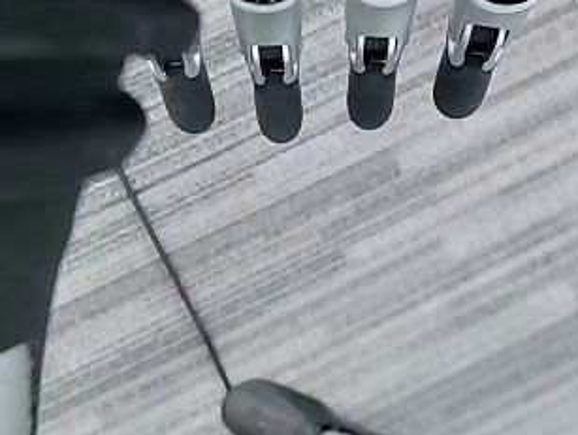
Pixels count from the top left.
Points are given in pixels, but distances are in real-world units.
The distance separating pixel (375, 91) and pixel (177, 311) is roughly 42.6 cm.
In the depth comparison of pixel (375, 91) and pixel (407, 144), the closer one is pixel (375, 91).
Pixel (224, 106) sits 61.0 cm from the camera.
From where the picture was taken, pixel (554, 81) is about 63.2 cm away.
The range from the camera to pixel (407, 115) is 61.8 cm.
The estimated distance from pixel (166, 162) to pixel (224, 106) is 8.3 cm.
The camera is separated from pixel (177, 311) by 57.9 cm.
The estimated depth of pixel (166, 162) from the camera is 60.0 cm.
